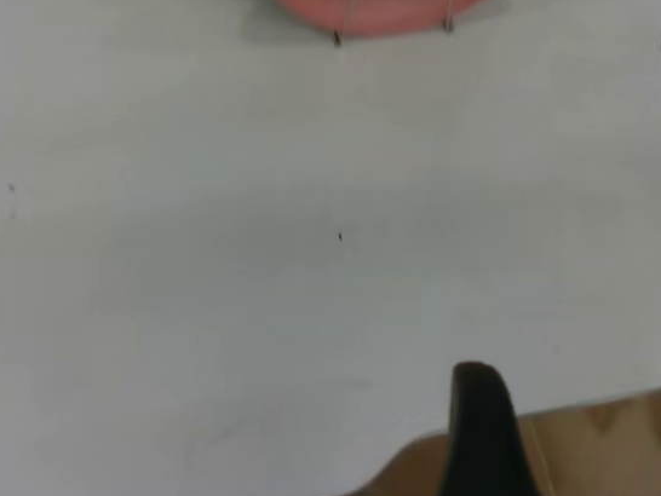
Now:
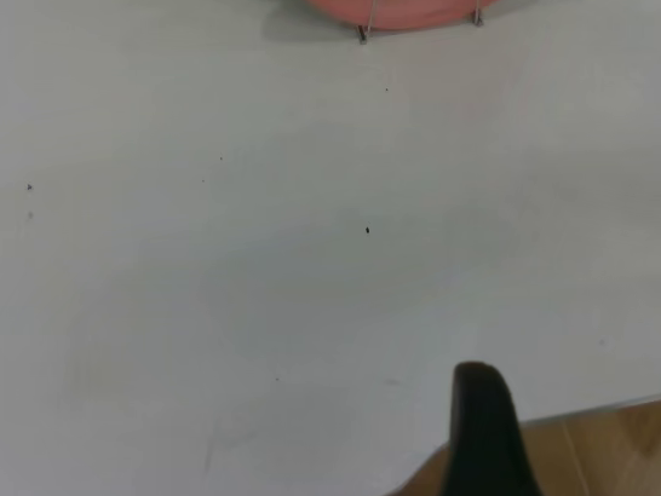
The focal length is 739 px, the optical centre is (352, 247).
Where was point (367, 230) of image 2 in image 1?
[340, 236]
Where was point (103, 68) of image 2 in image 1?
[80, 67]
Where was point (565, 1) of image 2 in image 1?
[535, 8]
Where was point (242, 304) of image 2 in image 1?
[220, 306]
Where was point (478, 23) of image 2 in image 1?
[450, 29]
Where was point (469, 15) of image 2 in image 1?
[440, 21]
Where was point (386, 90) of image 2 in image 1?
[360, 95]
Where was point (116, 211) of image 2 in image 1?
[96, 213]
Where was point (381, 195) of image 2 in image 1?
[354, 200]
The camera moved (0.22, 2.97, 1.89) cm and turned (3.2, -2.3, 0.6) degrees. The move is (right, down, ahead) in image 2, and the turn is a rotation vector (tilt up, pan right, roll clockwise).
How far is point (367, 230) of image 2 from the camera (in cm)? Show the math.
Match in image 1: (340, 236)
Lens distortion: small
Without the rotation = (340, 236) rotated by (-3.2, 2.3, -0.6) degrees = (370, 277)
Parallax in y = 277 - 230 = 47 px
Pixels from centre = 277 - 247 = 30 px
Depth = (focal length × move down - pixels from centre × move ahead) / parallax = (739 × 2.97 - 30 × 1.89) / 47 = (2194.83 - 56.7) / 47 = 2138.13 / 47 = 45.5 cm
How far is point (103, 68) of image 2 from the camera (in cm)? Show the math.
Match in image 1: (80, 67)
Lens distortion: small
Without the rotation = (80, 67) rotated by (-3.2, 2.3, -0.6) degrees = (115, 115)
Parallax in y = 115 - 68 = 47 px
Pixels from centre = 115 - 247 = -132 px
Depth = (focal length × move down - pixels from centre × move ahead) / parallax = (739 × 2.97 - (-132) × 1.89) / 47 = (2194.83 - (-249.48)) / 47 = 2444.31 / 47 = 52.0 cm
